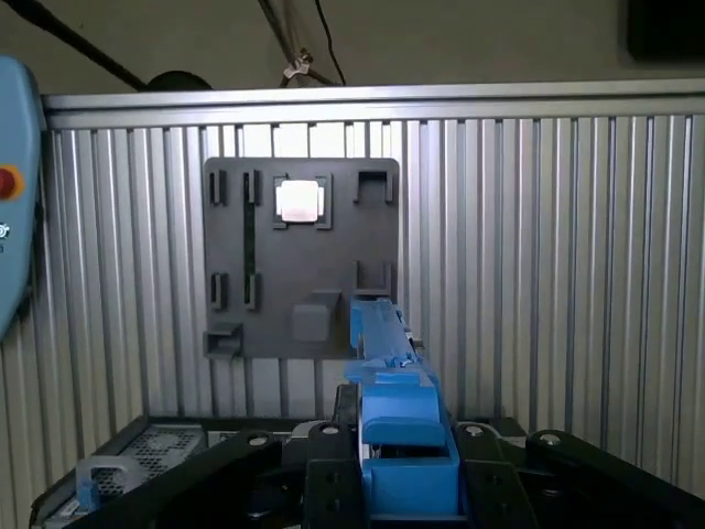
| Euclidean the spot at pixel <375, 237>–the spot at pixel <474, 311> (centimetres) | 14 |
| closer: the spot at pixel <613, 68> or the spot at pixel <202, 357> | spot at pixel <202, 357> |
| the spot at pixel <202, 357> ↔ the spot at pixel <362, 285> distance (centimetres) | 20 |
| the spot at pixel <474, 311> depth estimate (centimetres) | 47 |
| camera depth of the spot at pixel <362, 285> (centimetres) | 46 |
